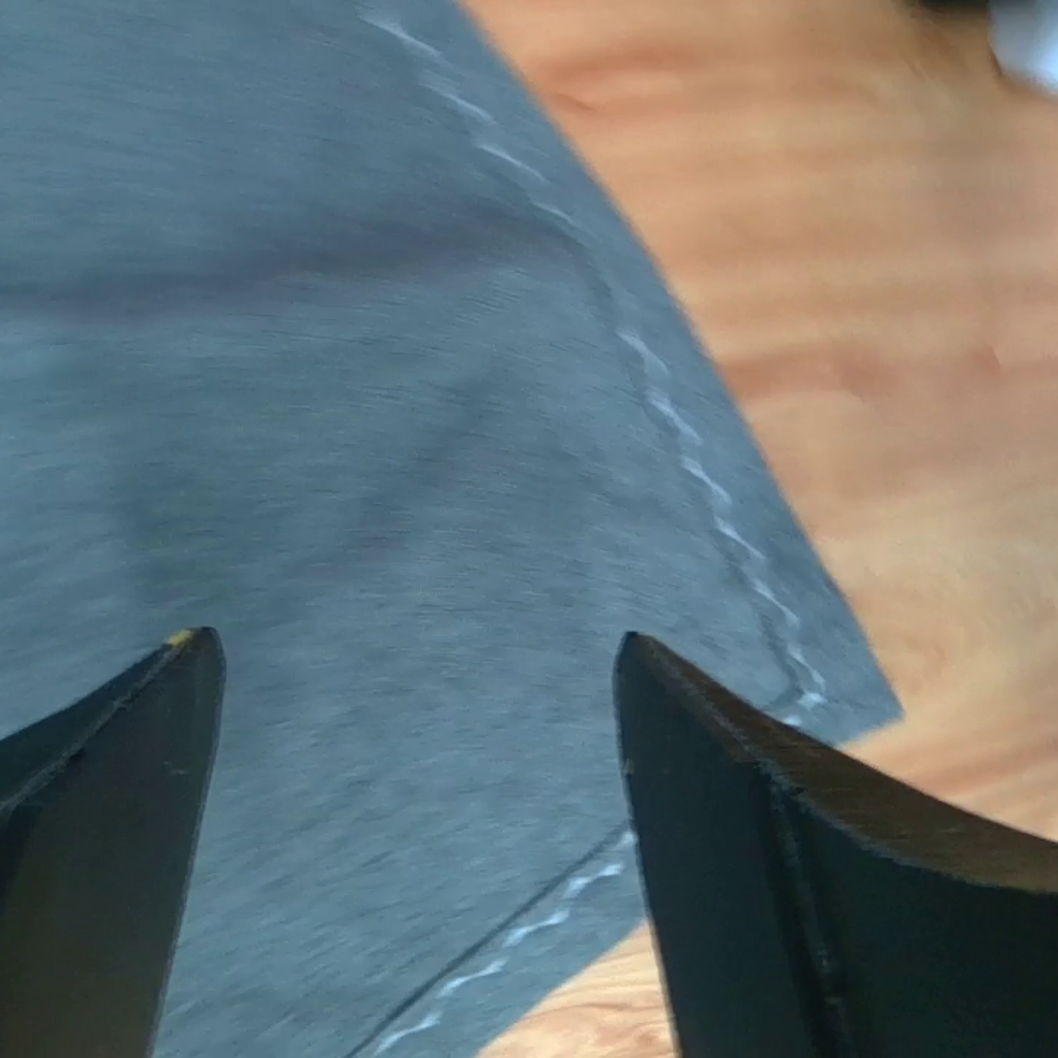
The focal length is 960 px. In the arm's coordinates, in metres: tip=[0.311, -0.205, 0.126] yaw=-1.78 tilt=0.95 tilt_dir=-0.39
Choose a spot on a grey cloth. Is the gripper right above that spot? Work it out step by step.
Grey cloth: pixel (59, 328)
Spot straight below the gripper: (312, 625)
Offset right in the picture ≈ -0.067 m
Offset up in the picture ≈ 0.077 m
Picture right, in the arm's axes = (cos(yaw), sin(yaw)) = (cos(-1.78), sin(-1.78)) = (-0.208, -0.978)
Picture up, in the arm's axes = (-sin(yaw), cos(yaw)) = (0.978, -0.208)
Move = offset right * picture right + offset up * picture up = -0.067 * (-0.208, -0.978) + 0.077 * (0.978, -0.208) = (0.089, 0.050) m
New position = tip + move = (0.311, -0.205) + (0.089, 0.050) = (0.400, -0.155) m
Distance to move = sqrt(0.089^2 + 0.050^2) = 0.102 m
Lined up (within 0.02 m)? 0.102 >= 0.02, so no
